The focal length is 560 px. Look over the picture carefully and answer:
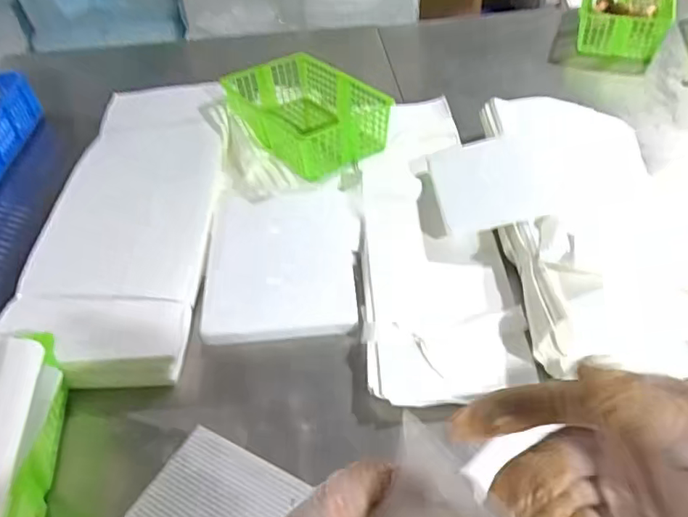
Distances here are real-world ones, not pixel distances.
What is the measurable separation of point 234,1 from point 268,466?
1962mm

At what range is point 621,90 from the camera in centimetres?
129.3

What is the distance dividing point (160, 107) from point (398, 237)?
0.60m

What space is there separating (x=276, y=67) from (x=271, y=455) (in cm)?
87.7

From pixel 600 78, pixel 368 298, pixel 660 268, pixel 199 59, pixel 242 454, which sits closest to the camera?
pixel 242 454

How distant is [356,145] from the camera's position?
1.08m

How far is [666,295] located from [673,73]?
714 millimetres

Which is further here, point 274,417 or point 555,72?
point 555,72

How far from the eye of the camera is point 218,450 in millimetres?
693

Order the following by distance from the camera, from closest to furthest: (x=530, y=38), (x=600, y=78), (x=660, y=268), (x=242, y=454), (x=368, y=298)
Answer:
(x=242, y=454) → (x=368, y=298) → (x=660, y=268) → (x=600, y=78) → (x=530, y=38)

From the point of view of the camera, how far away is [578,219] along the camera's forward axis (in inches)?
39.94

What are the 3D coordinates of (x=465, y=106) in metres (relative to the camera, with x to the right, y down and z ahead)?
(0.300, -0.376, 1.387)

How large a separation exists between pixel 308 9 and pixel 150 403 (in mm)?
1827

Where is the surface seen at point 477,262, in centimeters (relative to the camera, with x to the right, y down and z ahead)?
(21.1, 0.6, 88.6)

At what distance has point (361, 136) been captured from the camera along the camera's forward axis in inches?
42.27

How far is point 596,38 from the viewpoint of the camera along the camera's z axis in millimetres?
1387

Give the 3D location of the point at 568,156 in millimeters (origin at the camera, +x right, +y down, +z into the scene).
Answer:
(426, -194, 1065)

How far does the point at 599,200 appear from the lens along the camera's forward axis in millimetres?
1017

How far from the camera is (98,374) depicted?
75.2 centimetres

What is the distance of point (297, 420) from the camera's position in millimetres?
725

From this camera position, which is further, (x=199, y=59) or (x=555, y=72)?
(x=199, y=59)

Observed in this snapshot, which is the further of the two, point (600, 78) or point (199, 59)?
point (199, 59)

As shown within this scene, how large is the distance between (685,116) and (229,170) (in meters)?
0.93
